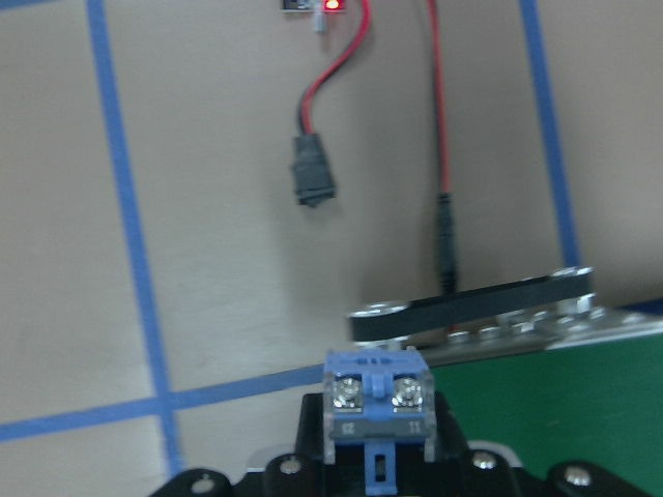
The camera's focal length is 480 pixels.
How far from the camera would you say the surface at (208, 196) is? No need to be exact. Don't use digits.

Twenty-seven centimetres.

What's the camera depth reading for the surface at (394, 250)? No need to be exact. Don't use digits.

Twenty-seven centimetres.

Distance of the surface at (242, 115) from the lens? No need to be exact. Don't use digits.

Twenty-seven centimetres.

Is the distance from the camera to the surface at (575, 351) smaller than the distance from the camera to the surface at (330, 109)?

Yes.

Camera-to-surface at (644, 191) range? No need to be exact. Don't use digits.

Twenty-eight centimetres.

